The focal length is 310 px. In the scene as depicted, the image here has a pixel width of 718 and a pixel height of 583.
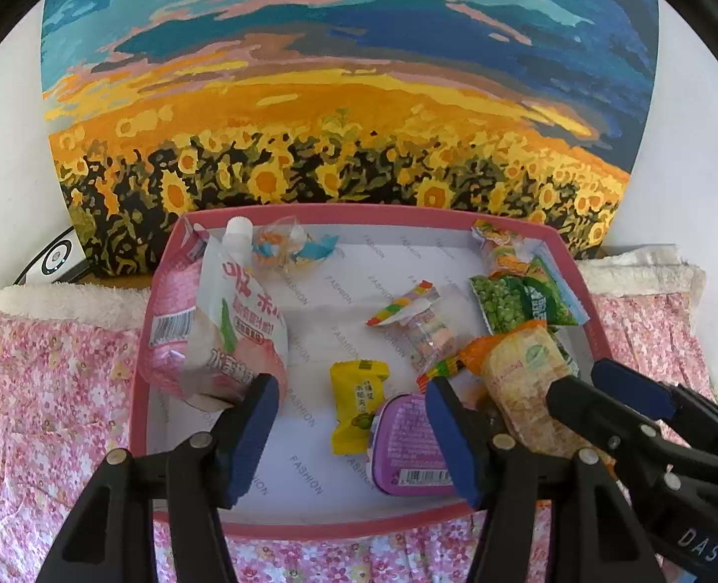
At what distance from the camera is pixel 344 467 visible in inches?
5.17

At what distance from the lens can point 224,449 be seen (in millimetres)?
68

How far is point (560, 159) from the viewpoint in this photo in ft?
0.60

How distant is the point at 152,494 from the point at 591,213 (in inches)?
13.91

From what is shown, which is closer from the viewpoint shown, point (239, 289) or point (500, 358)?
point (239, 289)

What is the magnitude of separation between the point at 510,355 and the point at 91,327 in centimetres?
23.7

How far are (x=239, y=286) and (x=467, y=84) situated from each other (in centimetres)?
17.1

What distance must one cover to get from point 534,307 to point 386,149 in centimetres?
13.0

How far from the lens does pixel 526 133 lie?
6.67 inches

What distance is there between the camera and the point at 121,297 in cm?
15.2

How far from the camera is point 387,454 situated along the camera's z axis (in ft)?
0.37

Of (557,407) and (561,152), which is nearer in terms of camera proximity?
(557,407)

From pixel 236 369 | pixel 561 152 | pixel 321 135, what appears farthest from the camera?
pixel 561 152

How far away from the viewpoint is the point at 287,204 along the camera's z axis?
0.583 feet

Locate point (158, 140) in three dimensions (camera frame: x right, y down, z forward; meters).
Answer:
(-0.120, -0.092, 0.138)

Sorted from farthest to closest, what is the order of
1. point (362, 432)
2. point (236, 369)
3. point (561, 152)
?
point (561, 152) → point (362, 432) → point (236, 369)

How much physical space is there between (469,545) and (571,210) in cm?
26.7

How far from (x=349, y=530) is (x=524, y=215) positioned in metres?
0.24

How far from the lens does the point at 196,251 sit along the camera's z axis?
9.9 centimetres

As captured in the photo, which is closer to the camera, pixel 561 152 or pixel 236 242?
pixel 236 242

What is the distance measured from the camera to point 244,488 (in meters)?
0.07

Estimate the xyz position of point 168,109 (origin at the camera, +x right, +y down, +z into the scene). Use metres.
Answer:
(-0.109, -0.106, 0.128)

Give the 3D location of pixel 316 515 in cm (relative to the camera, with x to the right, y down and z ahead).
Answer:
(-1.9, 10.7, 11.7)
